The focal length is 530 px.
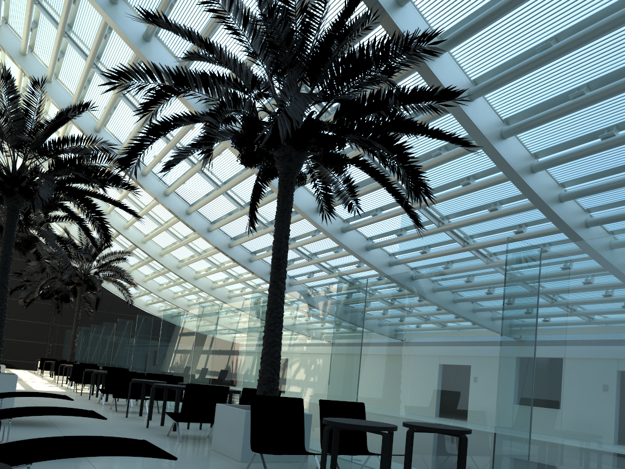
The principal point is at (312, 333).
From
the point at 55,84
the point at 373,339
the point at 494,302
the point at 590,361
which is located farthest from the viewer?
the point at 55,84

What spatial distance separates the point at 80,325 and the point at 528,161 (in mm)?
31146

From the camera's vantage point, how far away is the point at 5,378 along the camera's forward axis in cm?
1026

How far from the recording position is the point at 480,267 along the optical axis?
6.00 meters

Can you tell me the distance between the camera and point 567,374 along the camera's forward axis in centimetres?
495

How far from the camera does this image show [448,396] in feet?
20.2

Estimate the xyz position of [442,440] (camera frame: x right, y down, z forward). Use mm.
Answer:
(1502, 1238, 6161)

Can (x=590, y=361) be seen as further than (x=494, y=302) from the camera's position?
No

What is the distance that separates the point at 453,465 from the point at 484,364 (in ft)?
3.89

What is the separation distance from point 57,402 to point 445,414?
9.86m

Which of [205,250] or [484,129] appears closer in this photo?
[484,129]

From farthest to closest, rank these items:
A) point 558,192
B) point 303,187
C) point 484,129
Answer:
point 303,187
point 558,192
point 484,129

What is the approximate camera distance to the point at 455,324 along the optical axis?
621 centimetres

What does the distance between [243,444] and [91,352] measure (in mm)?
19946

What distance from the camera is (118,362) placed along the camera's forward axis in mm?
19509

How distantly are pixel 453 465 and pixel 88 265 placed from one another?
72.4 ft

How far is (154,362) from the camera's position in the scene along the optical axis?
16606mm

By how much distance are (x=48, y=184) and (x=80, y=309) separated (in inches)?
590

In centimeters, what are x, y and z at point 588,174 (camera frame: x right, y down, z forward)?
(515, -296, 995)

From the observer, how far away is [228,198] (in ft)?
54.5

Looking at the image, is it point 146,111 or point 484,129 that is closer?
point 146,111

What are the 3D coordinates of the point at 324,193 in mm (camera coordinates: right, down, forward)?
(218, -2561, 9761)

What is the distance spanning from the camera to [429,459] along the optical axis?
20.6 ft
